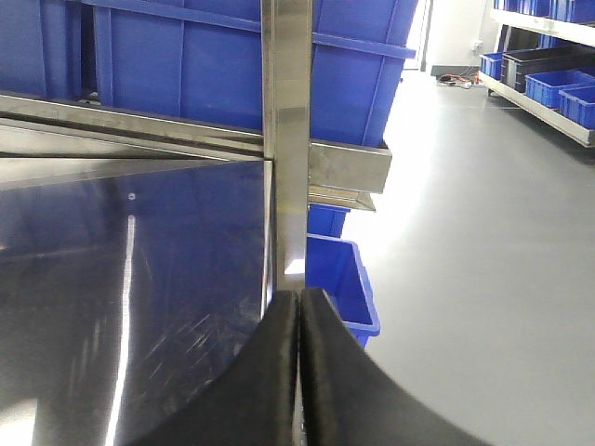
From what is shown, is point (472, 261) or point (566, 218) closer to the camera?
point (472, 261)

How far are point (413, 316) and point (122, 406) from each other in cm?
138.4

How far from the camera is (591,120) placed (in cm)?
279.1

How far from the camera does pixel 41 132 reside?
25.11 inches

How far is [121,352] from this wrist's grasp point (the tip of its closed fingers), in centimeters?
23.6

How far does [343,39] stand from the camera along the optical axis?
0.653m

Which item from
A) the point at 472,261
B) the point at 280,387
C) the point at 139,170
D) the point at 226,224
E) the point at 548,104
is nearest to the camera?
the point at 280,387

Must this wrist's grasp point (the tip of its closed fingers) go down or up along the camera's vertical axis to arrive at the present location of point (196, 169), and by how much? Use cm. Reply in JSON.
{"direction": "up", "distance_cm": 8.1}

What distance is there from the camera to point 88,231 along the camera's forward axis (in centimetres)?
45.8

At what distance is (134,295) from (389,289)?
140.7cm

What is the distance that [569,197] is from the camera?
241.2 centimetres

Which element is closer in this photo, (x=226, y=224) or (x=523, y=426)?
(x=226, y=224)

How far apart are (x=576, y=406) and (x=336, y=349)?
1.452 metres

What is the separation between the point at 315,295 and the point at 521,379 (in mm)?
1430

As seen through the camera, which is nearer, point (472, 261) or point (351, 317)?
point (351, 317)

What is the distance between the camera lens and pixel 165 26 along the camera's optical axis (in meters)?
0.652

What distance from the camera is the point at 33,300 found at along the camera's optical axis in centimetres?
36.0

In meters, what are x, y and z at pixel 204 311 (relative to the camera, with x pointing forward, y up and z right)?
(0.353, -0.080, -0.070)

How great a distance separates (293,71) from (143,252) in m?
0.302

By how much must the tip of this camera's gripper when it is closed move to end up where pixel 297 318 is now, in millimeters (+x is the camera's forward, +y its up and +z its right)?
(-21, 6, 0)

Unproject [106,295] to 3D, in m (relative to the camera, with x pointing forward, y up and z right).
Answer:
(0.369, -0.070, -0.151)

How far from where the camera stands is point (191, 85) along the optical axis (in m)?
0.692

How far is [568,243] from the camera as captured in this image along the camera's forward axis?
1.991 m

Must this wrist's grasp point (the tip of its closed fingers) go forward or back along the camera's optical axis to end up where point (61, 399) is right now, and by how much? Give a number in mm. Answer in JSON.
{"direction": "forward", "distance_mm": 157}

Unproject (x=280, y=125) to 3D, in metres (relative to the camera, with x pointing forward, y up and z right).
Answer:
(0.622, 0.111, -0.022)

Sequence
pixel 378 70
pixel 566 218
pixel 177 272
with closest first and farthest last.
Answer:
pixel 177 272 < pixel 378 70 < pixel 566 218

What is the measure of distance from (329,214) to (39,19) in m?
0.829
